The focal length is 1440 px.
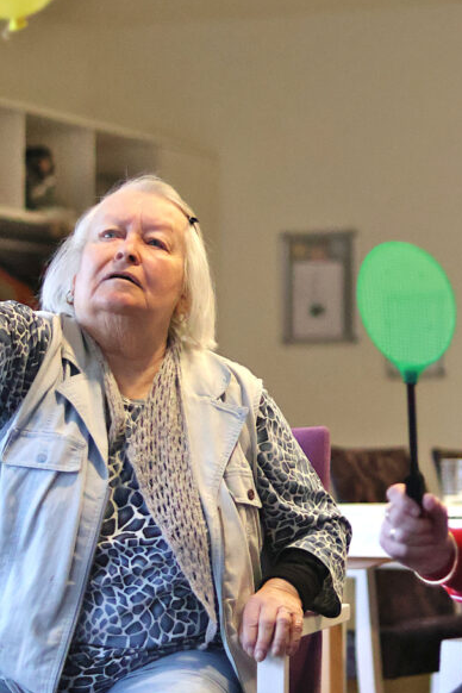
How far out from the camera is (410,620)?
3.69m

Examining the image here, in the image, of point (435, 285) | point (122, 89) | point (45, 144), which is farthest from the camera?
point (122, 89)

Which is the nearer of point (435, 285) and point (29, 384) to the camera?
point (435, 285)

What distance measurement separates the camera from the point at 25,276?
5670 mm

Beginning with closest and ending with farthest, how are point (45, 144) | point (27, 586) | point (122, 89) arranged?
point (27, 586), point (45, 144), point (122, 89)

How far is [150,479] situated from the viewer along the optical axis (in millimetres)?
2054

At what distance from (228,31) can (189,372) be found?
4918 mm

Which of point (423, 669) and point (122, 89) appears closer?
point (423, 669)

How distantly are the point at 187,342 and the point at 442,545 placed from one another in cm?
73

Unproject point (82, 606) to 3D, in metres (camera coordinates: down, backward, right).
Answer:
(0.36, -1.98, -0.20)

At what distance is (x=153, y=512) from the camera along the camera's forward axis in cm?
202

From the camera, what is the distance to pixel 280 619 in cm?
192

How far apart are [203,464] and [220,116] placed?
500 cm

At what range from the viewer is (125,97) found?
702 centimetres

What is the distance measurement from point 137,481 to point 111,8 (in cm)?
491

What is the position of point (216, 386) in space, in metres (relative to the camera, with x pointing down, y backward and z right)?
(0.06, -2.20, -0.02)

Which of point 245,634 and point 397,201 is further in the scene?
point 397,201

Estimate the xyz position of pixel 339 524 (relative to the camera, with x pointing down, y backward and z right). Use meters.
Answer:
(0.27, -2.21, 0.17)

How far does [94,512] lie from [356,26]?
5.07m

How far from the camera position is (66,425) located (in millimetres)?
2039

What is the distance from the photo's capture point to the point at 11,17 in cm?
161

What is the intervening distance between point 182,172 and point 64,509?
15.5 feet

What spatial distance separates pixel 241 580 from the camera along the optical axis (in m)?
2.03
